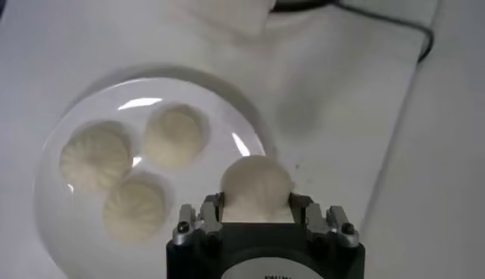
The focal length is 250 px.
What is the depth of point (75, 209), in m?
0.339
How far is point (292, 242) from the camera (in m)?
0.146
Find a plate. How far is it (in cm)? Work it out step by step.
Pixel: (89, 255)
Endpoints: (58, 265), (202, 87)
Size in pixels = √((202 - 58)² + (265 - 87)²) = 229 px
True size ≈ 31.0 cm
Depth = focal length × true size / size in pixels = 250 × 31.0 / 229 = 33.8 cm
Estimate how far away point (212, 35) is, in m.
0.375
